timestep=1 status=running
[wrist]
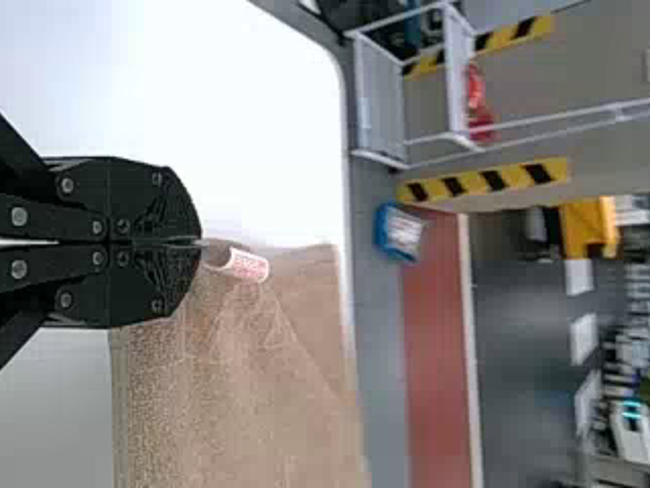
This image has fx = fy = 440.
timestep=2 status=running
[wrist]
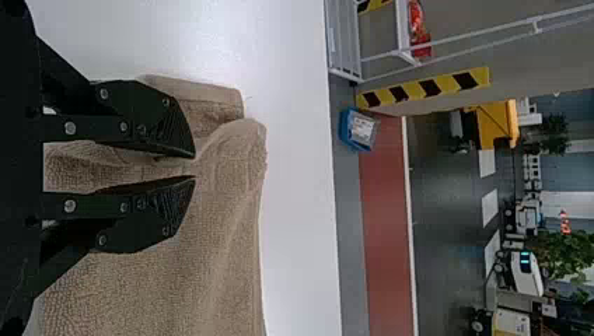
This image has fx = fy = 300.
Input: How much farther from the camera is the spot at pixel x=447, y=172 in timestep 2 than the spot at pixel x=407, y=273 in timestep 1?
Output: 1.69 m
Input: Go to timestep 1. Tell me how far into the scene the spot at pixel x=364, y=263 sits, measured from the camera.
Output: 1.97 m
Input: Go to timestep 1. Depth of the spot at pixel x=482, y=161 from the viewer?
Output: 1.90 m
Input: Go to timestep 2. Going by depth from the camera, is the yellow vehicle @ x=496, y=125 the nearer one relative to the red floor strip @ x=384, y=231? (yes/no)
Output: no
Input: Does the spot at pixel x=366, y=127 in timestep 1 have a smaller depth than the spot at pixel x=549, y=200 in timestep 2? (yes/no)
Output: yes
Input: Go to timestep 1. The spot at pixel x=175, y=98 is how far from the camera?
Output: 0.35 m
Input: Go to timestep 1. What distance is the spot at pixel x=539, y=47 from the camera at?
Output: 1.79 m
